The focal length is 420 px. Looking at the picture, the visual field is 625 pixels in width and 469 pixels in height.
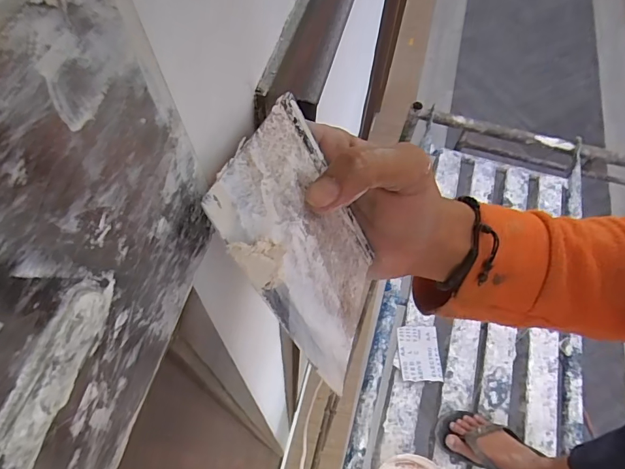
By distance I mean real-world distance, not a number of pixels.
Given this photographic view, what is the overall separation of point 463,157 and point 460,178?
0.098m

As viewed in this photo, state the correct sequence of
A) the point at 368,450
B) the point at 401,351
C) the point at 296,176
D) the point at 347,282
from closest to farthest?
the point at 296,176, the point at 347,282, the point at 368,450, the point at 401,351

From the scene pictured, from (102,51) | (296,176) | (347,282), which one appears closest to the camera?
(102,51)

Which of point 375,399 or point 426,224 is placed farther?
point 375,399

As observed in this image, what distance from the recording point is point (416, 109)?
1.459 metres

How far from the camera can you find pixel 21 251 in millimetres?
83

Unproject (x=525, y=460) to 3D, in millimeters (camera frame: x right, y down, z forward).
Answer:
(441, 470, 898)

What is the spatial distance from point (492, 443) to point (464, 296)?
2.676 feet

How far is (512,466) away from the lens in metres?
0.907

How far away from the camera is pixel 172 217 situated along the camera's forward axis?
141mm

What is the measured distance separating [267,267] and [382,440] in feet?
3.131

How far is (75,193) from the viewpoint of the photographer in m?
0.095

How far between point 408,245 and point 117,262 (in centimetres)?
17.5

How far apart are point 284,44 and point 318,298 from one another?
0.134m

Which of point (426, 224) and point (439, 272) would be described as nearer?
point (426, 224)

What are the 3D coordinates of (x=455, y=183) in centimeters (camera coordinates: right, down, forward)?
(43.9, -15.8, 132.3)

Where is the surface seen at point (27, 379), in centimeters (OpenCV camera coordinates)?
(-6.2, 3.2, 9.1)

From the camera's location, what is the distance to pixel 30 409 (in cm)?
9.0

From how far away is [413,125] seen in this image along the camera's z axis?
4.957 ft

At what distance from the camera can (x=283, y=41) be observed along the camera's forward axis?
225 millimetres

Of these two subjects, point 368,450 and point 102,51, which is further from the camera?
point 368,450

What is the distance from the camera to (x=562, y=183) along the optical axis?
53.03 inches

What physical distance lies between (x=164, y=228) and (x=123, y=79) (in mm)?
49
